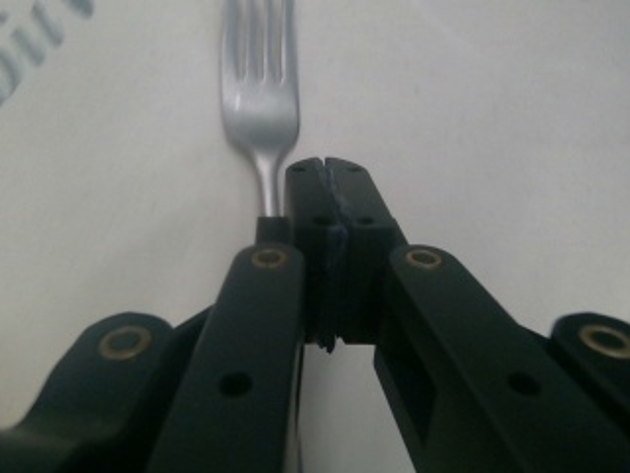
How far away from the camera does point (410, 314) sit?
0.072m

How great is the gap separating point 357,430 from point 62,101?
0.415 feet

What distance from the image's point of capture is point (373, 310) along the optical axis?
0.089 meters

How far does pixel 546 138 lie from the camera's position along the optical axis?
0.510ft

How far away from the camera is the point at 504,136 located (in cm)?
15.1

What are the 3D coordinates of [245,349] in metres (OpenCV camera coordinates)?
(-0.010, 0.016, 0.059)

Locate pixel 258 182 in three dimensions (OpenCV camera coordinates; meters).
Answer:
(-0.017, -0.016, 0.127)

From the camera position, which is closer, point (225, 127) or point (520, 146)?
point (225, 127)

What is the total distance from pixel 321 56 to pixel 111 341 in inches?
4.37

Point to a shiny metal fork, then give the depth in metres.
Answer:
[260,93], 0.131 metres

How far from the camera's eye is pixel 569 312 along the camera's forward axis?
0.148 meters

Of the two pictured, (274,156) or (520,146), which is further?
(520,146)

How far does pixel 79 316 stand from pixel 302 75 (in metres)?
0.096

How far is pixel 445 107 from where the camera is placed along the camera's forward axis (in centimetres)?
14.7

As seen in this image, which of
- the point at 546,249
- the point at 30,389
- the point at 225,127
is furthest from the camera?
the point at 546,249

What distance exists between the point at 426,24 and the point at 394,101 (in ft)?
0.107

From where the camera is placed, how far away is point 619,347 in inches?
2.53

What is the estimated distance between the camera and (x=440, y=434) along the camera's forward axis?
6.4 cm
